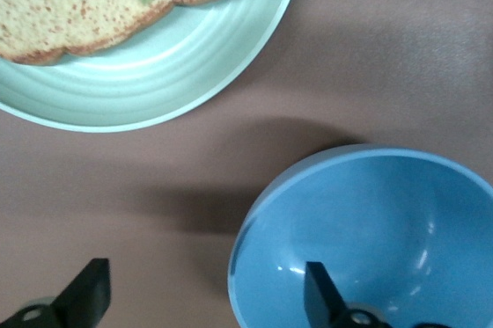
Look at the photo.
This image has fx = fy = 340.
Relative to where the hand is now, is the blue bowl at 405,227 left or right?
Right
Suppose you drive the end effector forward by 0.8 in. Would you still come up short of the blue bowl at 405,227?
Yes
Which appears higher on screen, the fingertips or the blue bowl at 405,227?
The blue bowl at 405,227
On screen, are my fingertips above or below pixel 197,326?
Above
